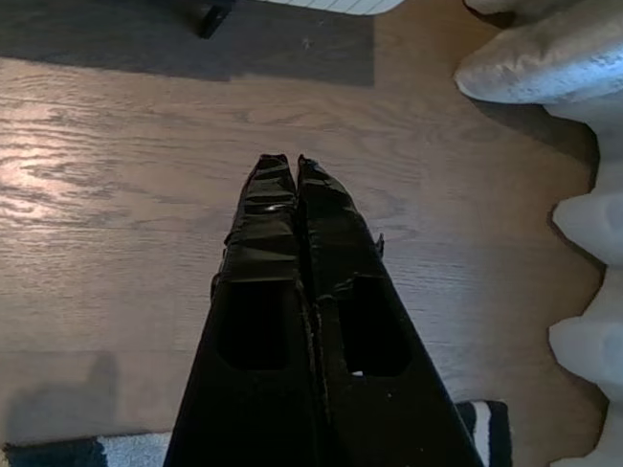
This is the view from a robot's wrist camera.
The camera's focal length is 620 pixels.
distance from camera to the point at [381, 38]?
Depth: 783 millimetres.
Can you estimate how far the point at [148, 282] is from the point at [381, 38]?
approx 421 millimetres
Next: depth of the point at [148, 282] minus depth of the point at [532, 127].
Roughly -246 millimetres.
